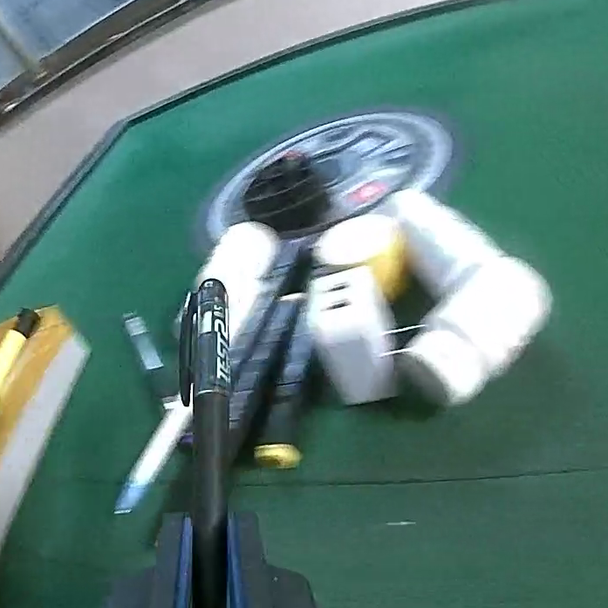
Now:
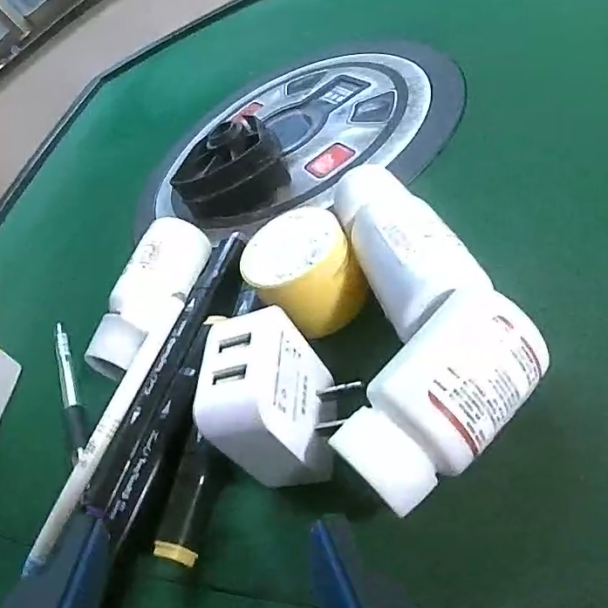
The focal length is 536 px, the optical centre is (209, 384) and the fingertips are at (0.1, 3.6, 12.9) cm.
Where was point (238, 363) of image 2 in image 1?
[342, 299]
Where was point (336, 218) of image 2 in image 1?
[388, 223]
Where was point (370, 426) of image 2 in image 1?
[440, 339]
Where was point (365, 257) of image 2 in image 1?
[409, 250]
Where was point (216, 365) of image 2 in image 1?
[323, 302]
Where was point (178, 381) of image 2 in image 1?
[269, 333]
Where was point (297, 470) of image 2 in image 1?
[375, 384]
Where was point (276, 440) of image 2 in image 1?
[367, 353]
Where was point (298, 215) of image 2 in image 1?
[360, 219]
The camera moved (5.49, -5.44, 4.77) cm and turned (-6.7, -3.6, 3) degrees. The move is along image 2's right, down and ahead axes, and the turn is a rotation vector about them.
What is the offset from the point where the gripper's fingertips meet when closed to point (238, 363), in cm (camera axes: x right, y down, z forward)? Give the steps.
Match in image 1: (342, 299)
Lens distortion: small
Corrected for the turn = (342, 299) rotated by (6.7, 3.6, -3) degrees = (376, 223)
Shift in y = 223 − 363 = -140 px
Pixels from centre = 223 − 384 = -161 px
Depth = (focal length × move down − pixels from centre × move ahead) / shift = (536 × (-5.44) − (-161) × 4.77) / (-140) = (-2915.84 − (-767.97)) / (-140) = -2147.87 / (-140) = 15.3 cm
Right of the camera = (x − centre x) × depth / focal length = (238 − 209) × 15.3 / 536 = 0.8 cm
Down from the camera = (y − centre y) × depth / focal length = (363 − 384) × 15.3 / 536 = -0.6 cm
From the fingertips = (right, down, depth) − fingertips = (0.8, -0.6, 15.3) − (0.1, 3.6, 12.9) = (0.7, -4.2, 2.4) cm
Would closing now pinch that exact spot? no
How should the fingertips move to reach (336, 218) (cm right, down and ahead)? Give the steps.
Match in image 1: (388, 223)
Lens distortion: too large to triangulate
Depth ≈ 19.1 cm
Right of the camera ≈ 4.8 cm
Down from the camera ≈ -6.2 cm
From the fingertips = (right, down, depth) − fingertips = (4.8, -6.2, 19.1) − (0.1, 3.6, 12.9) = (4.7, -9.8, 6.2) cm
Would closing now pinch that exact spot? no
